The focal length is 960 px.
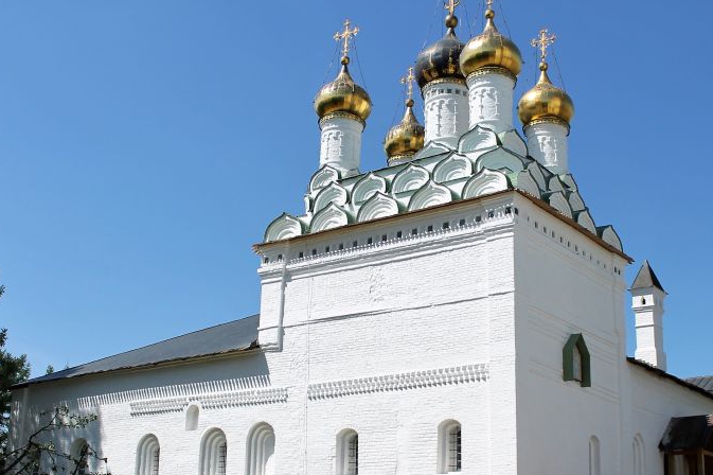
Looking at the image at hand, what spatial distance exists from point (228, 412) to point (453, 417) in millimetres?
6181

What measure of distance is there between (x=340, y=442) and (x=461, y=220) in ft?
17.4

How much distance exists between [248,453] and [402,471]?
14.4 ft

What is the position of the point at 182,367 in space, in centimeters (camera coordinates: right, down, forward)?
(-417, 313, 2330)

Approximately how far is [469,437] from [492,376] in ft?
4.01

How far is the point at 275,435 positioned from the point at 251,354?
205 centimetres

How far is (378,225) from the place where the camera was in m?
20.6

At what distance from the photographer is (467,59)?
73.7 ft

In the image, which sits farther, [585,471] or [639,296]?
[639,296]

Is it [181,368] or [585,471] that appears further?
[181,368]

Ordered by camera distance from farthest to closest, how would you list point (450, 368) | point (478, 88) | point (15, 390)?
point (15, 390) > point (478, 88) > point (450, 368)

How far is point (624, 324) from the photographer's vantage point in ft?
71.2

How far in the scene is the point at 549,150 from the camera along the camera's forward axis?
2426 centimetres

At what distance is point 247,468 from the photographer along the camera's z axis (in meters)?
21.5

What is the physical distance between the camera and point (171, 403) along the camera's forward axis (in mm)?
23289

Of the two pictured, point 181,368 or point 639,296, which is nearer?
point 181,368

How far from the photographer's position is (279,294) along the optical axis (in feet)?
72.0

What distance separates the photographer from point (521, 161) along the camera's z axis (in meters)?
20.6

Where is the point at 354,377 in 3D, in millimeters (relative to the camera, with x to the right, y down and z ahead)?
(-40, 2943, 20002)

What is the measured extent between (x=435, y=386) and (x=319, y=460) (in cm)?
316

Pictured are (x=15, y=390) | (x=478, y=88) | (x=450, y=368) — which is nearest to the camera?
(x=450, y=368)

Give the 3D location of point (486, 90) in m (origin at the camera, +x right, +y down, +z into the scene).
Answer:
(3.01, -3.38, 22.11)

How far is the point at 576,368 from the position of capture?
19.7m
